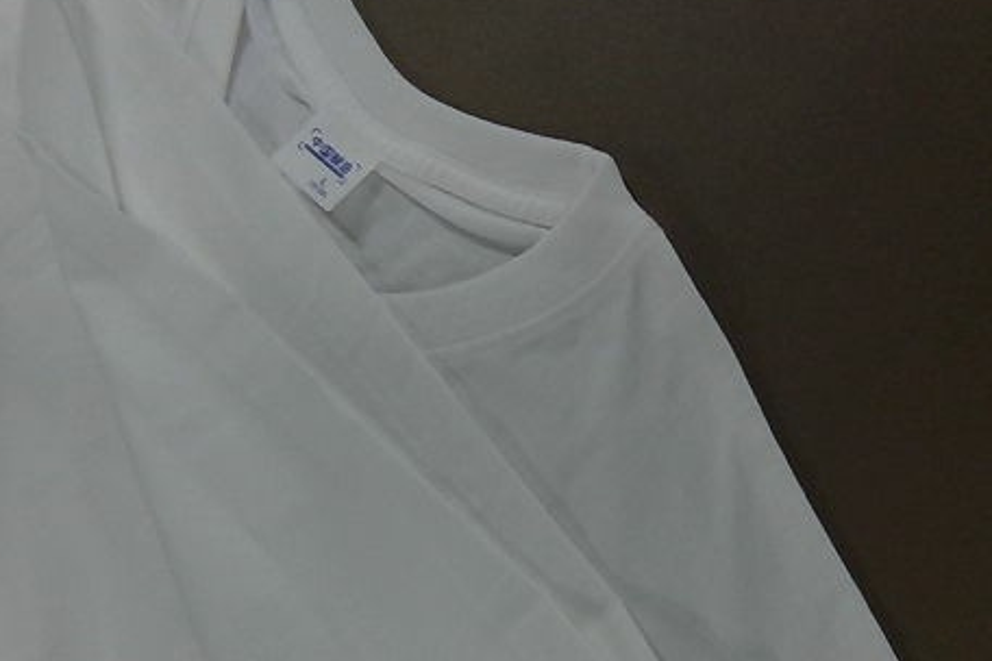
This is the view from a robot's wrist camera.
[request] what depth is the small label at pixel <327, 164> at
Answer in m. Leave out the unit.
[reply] 0.342
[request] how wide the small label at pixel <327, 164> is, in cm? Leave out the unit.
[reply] 2.6
